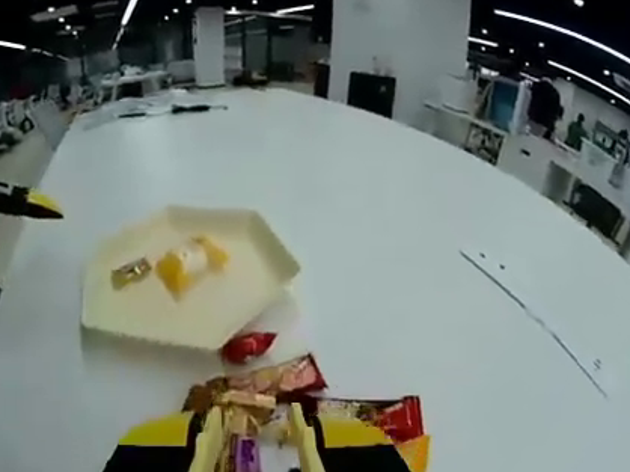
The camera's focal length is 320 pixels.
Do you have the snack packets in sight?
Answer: yep
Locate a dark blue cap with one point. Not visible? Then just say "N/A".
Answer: N/A
